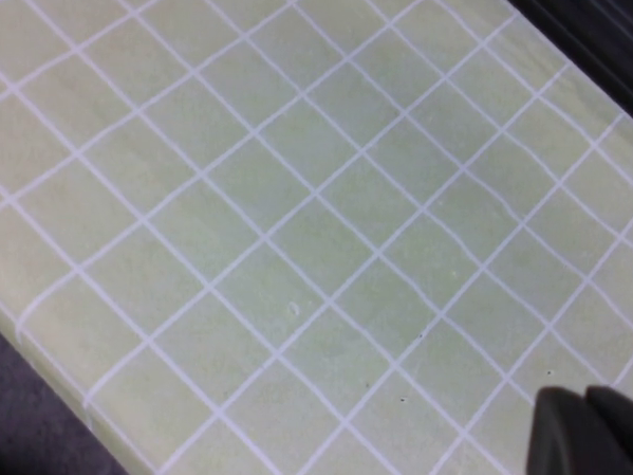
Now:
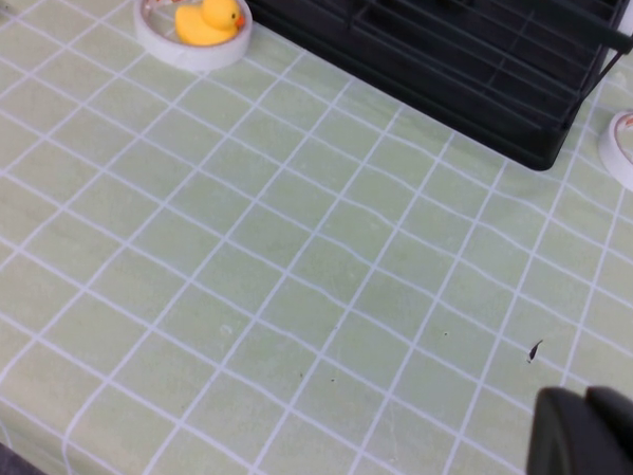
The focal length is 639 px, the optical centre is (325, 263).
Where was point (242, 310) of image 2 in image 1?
[317, 289]
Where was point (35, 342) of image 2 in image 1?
[75, 275]
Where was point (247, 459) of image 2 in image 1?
[285, 474]
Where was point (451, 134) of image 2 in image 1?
[619, 115]
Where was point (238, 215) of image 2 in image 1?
[338, 166]
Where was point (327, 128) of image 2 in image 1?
[469, 74]
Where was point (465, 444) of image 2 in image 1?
out of view
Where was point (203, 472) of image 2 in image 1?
out of view
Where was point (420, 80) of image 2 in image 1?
[600, 37]
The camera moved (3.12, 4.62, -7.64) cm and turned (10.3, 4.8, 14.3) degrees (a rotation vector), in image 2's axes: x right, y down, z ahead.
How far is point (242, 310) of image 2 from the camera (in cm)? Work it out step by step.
Match in image 1: (317, 289)
Lens distortion: small
Corrected for the turn = (317, 289) rotated by (-10.3, -4.8, -14.3) degrees = (284, 413)
Parallax in y = 413 - 310 = 103 px
Pixels from centre = 413 - 263 = 150 px
Depth = (focal length * move down - pixels from centre * move ahead) / parallax = (639 * 4.62 - 150 * (-7.64)) / 103 = (2952.18 - (-1146)) / 103 = 4098.18 / 103 = 39.8 cm
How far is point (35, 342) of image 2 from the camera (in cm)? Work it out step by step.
Match in image 1: (75, 275)
Lens distortion: small
Corrected for the turn = (75, 275) rotated by (-10.3, -4.8, -14.3) degrees = (29, 466)
Parallax in y = 466 - 342 = 124 px
Pixels from centre = 466 - 263 = 203 px
Depth = (focal length * move down - pixels from centre * move ahead) / parallax = (639 * 4.62 - 203 * (-7.64)) / 124 = (2952.18 - (-1550.92)) / 124 = 4503.1 / 124 = 36.3 cm
